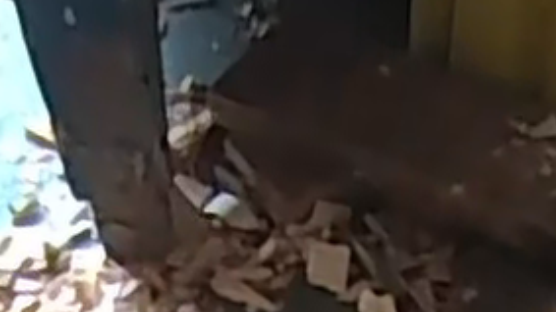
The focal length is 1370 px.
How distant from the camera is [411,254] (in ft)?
2.437

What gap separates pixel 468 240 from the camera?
728mm

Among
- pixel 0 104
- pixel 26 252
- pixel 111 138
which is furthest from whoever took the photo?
pixel 0 104

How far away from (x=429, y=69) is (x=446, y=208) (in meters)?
0.090

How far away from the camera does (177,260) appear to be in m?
0.730

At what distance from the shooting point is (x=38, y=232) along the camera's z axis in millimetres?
759

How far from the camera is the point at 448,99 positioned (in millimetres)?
738

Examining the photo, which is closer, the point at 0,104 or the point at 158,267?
the point at 158,267

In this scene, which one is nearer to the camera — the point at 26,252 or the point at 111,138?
the point at 111,138

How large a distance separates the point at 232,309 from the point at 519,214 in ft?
0.525

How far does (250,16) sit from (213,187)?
15.2 centimetres

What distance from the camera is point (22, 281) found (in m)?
0.737

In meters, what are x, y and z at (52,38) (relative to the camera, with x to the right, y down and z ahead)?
(-0.101, -0.053, 0.632)

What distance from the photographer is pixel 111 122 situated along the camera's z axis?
2.205 feet

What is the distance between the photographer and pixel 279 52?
2.668 ft

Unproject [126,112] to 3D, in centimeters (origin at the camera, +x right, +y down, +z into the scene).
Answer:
(-7.2, -2.0, 67.0)

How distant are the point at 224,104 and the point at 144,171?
8.1cm

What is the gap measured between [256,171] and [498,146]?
13.5 cm

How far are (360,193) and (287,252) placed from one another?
51mm

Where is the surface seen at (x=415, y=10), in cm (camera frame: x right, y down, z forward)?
(8.2, -8.6, 81.5)

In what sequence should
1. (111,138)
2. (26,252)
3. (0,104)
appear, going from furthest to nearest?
(0,104) > (26,252) > (111,138)

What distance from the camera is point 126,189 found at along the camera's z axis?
704mm

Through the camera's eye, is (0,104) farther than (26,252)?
Yes
